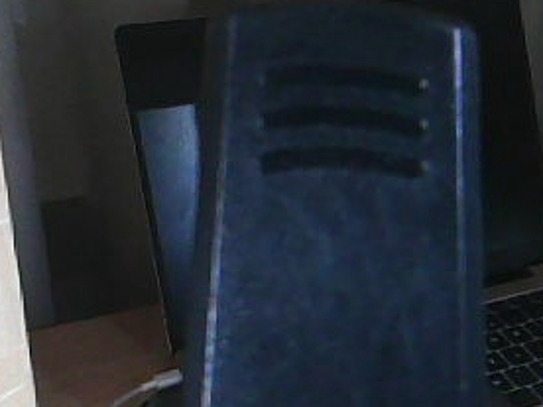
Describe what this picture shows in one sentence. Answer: A dark blue object with three slots near its top stands close to the camera, in front of an open laptop on a brown surface with a white cable nearby.
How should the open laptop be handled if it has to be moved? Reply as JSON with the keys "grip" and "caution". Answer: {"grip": "support it from under the base", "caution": "do not lift it by the screen, and check for attached cables first"}
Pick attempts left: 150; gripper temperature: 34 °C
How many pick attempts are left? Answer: 150 pick attempts
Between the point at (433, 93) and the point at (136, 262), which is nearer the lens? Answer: The point at (433, 93)
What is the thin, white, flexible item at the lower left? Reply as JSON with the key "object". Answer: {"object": "cable"}
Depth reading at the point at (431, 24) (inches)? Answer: 4.0 inches
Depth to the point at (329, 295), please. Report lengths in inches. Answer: 3.7 inches
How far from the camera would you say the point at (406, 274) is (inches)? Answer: 3.7 inches
